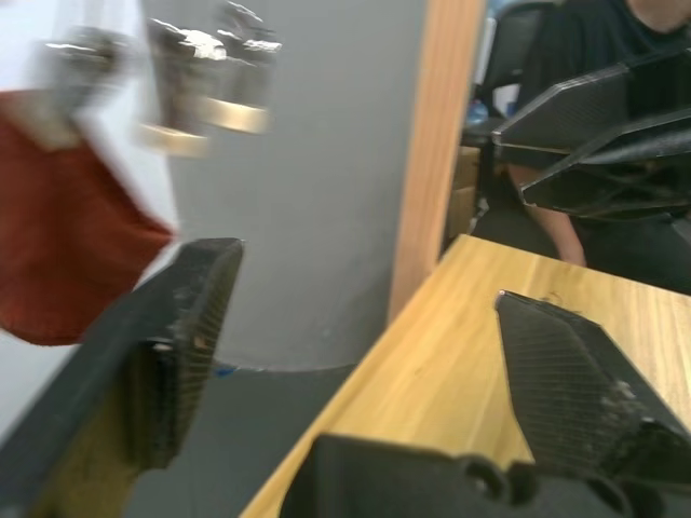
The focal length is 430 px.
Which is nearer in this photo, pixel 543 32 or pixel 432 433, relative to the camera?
pixel 432 433

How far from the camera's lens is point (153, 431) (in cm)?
7.1

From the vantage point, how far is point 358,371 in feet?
1.20

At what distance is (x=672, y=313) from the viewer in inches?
14.95

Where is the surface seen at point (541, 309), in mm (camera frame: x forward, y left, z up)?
(92, -42, -11)

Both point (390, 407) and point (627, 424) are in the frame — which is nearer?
point (627, 424)

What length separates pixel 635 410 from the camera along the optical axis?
0.207ft

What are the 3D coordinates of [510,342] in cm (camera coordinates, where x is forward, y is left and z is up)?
(10.1, -3.9, -2.0)

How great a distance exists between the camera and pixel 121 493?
0.07 meters

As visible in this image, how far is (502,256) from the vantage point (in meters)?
0.50

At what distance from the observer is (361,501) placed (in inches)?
1.97

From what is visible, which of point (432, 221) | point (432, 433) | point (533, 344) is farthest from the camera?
point (432, 221)

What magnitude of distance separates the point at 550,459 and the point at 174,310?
0.07 meters

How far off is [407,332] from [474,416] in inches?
4.52

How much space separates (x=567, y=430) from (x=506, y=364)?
0.092ft

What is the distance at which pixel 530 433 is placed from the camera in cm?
8.6

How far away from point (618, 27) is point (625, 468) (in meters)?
1.03

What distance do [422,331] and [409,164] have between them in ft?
0.56

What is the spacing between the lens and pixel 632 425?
0.06 metres

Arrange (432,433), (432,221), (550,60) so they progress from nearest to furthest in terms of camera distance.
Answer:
(432,433) → (432,221) → (550,60)

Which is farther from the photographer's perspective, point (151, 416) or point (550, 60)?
point (550, 60)

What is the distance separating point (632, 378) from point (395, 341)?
0.33m

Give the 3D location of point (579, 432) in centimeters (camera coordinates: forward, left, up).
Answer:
(7.2, -4.0, -3.0)
